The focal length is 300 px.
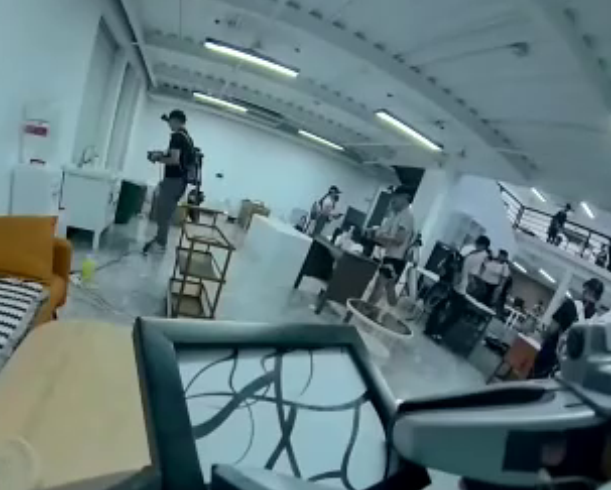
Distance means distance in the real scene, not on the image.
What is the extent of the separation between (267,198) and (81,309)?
176.51 inches

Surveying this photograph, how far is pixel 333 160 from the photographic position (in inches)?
241.35

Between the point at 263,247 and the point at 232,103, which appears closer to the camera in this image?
the point at 263,247

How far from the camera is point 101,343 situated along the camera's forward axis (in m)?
0.77

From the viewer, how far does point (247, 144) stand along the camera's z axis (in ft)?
18.09

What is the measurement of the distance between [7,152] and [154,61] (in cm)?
439.5

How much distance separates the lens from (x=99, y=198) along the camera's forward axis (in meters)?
2.63

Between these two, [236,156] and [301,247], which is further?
[236,156]

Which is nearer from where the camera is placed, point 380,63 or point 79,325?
point 79,325

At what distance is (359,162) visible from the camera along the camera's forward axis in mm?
6285

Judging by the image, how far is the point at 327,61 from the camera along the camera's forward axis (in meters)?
3.95

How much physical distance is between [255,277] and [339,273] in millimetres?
1110

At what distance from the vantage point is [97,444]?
1.471ft

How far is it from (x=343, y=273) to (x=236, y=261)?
5.312ft

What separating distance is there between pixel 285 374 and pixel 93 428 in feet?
2.16

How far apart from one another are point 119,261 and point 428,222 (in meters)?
5.22

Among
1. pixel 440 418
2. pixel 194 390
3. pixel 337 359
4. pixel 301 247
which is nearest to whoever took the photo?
pixel 194 390

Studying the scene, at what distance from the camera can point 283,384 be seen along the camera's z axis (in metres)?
0.14

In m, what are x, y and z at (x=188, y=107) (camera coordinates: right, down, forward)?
(-1.889, -2.540, 5.153)

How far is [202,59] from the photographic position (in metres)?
4.29

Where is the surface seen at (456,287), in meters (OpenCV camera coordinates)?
(2.261, 0.541, 4.711)

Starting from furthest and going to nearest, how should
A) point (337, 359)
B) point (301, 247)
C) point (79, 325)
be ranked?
1. point (301, 247)
2. point (79, 325)
3. point (337, 359)

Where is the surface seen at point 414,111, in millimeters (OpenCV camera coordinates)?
(1621, -1900, 4629)
